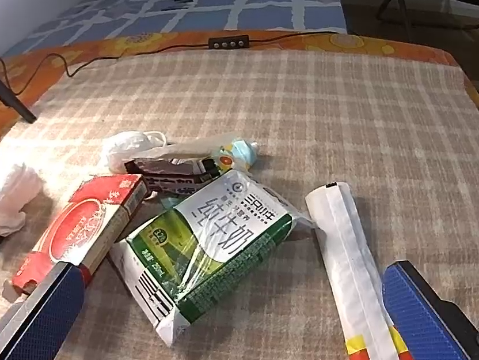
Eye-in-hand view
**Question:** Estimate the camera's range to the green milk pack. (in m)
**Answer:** 0.241

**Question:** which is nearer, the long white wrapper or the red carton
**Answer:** long white wrapper

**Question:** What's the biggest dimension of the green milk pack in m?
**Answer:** 0.128

